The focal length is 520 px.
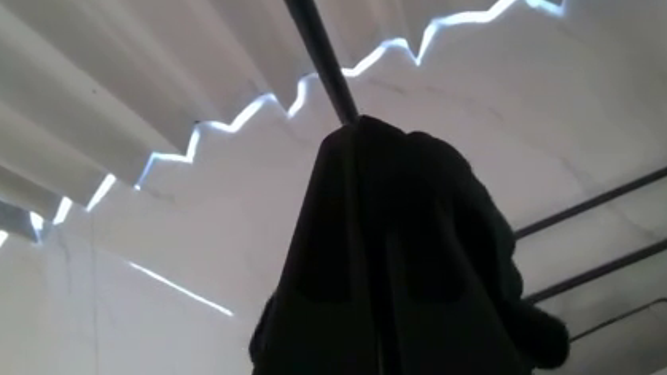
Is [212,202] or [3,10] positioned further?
[212,202]

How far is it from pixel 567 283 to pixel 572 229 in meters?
0.125

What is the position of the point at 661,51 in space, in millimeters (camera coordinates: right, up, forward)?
(815, 340, 1294)

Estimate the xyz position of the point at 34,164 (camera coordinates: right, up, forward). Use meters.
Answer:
(-0.820, 0.064, 1.386)

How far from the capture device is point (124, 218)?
1.513 m

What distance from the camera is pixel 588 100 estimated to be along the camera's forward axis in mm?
1296

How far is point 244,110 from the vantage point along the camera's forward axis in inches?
60.11

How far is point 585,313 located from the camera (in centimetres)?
111.3

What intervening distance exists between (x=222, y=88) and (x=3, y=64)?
0.525 metres

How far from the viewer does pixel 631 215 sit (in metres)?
1.165

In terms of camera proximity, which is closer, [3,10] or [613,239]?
[3,10]

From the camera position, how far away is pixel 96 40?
1.124 metres

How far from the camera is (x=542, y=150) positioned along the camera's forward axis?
1279mm

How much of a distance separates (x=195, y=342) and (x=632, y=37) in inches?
53.46

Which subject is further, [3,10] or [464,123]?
[464,123]

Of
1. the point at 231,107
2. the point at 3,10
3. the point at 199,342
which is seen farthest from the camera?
the point at 231,107

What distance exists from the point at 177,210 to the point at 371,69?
69.3 cm

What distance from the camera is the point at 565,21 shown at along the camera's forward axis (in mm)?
1396

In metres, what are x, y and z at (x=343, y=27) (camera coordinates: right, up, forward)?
(0.025, 0.431, 1.369)

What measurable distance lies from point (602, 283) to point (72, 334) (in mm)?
1324

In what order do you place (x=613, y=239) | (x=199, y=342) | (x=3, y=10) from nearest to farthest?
(x=3, y=10) < (x=613, y=239) < (x=199, y=342)

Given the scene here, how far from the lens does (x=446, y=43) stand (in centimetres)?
146.7

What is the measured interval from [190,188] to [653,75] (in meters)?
1.250
